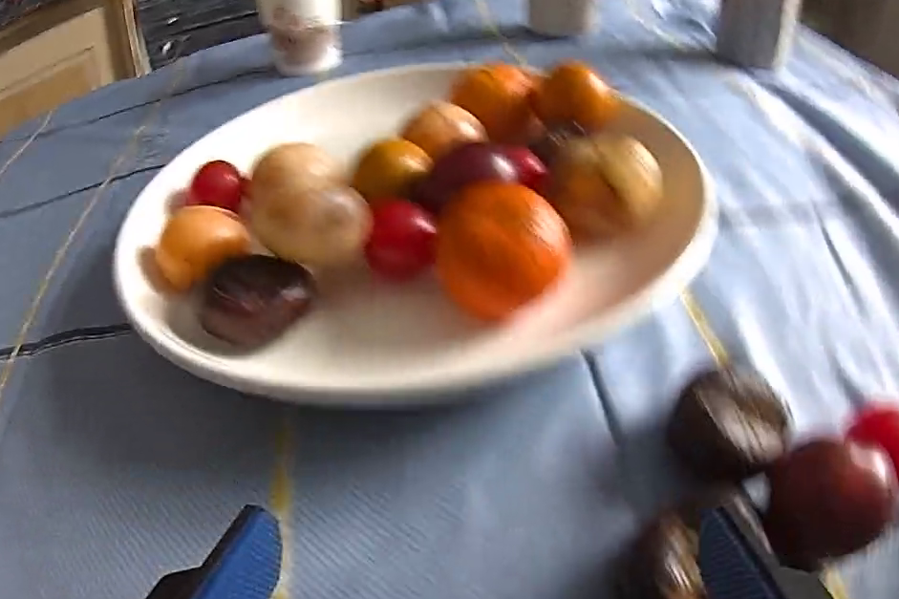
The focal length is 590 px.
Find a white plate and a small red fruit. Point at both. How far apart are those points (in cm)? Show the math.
White plate: at (377, 343), depth ≈ 20.2 cm
Small red fruit: at (403, 235), depth ≈ 20.7 cm
Difference in the image plane ≈ 4.0 cm
Depth difference = 20.7 − 20.2 = 0.5 cm
Distance = √(difference in the image plane² + depth difference²) = √(4.0² + 0.5²) = 4.0 cm
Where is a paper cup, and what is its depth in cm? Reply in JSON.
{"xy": [297, 7], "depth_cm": 38.5}
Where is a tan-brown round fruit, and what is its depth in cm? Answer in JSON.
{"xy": [605, 179], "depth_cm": 21.1}
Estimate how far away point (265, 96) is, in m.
0.406
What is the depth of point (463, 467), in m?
0.178
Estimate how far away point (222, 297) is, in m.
0.186
